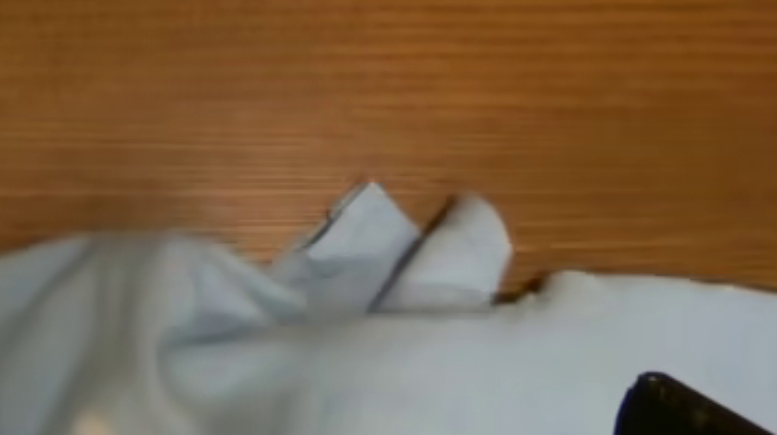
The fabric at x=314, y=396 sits 16.1 cm from the gripper's fingertips.
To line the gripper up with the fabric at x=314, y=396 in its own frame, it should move 0.2 cm to the right and 11.4 cm down.
